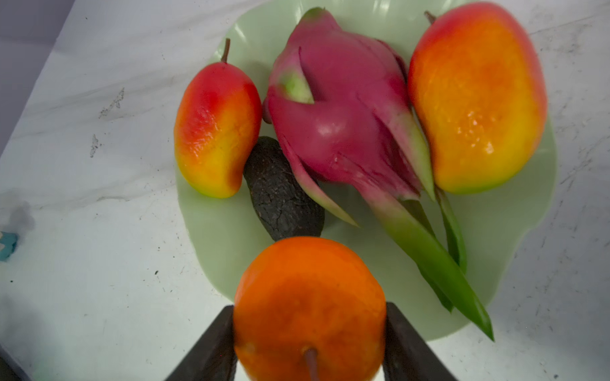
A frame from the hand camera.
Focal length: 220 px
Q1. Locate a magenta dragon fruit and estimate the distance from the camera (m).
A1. (336,107), 0.109m

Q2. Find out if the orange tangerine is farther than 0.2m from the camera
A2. No

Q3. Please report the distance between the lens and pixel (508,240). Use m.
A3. Approx. 0.103m

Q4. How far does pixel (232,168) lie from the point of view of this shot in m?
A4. Approx. 0.147m

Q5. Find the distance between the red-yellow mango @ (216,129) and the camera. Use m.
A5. Approx. 0.132m

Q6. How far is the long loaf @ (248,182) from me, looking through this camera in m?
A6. There isn't a long loaf in this view.

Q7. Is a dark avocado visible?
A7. Yes

